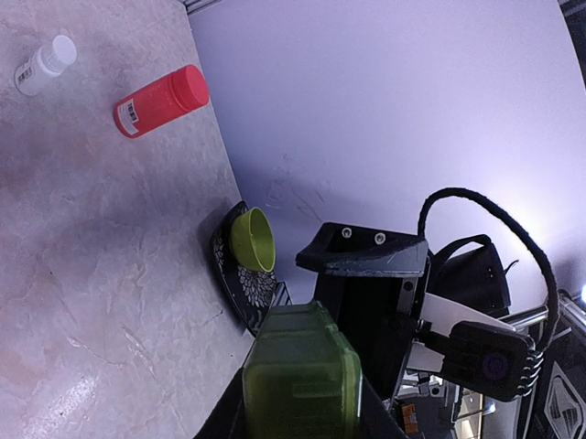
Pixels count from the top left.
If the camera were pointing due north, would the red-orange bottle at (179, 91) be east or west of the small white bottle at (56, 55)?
East.

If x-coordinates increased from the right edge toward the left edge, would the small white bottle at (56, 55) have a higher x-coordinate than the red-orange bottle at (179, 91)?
Yes.

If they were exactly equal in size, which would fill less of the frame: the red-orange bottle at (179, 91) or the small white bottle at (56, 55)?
The red-orange bottle.

